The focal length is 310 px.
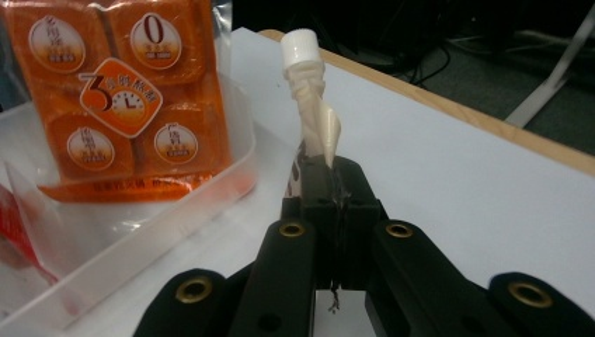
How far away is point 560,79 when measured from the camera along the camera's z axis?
1302mm

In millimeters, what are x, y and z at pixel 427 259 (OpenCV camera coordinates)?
(28, 19, 64)

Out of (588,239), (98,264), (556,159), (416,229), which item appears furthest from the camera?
(556,159)

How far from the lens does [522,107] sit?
125.1cm

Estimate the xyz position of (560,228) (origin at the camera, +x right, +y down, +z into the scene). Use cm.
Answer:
(20.6, 4.7, 23.6)

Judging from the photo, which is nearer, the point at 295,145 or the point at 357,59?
the point at 295,145

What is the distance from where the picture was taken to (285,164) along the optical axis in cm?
30.4

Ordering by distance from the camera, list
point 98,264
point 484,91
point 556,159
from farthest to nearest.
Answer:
point 484,91
point 556,159
point 98,264

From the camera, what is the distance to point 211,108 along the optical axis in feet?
0.835

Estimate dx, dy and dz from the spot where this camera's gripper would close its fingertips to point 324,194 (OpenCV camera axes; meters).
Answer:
(-0.001, 0.001, -0.024)

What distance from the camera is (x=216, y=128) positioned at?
0.263 m

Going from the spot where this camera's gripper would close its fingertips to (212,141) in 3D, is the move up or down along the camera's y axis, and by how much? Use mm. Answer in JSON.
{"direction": "up", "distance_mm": 30}

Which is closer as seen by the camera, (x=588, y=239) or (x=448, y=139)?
(x=588, y=239)

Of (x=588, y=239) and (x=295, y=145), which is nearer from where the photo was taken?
(x=588, y=239)

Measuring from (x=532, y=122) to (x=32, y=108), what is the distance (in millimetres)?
1525

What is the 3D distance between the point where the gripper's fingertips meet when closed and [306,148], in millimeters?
31

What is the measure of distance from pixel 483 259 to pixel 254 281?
0.742 feet

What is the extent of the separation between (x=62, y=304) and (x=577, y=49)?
5.486 ft

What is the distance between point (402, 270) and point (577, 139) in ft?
4.947

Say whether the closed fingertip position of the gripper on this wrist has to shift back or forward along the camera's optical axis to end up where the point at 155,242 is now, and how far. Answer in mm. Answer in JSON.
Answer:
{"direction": "forward", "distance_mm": 112}

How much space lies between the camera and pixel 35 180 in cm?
26.6

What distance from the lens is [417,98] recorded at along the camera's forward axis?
384 millimetres

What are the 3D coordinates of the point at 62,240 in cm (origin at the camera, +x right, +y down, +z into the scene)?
(-20.2, 6.3, 26.0)

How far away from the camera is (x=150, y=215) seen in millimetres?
276

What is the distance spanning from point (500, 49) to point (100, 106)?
5.497ft

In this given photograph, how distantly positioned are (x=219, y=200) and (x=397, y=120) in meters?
0.210

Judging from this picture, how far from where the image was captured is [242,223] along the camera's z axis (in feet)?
0.858
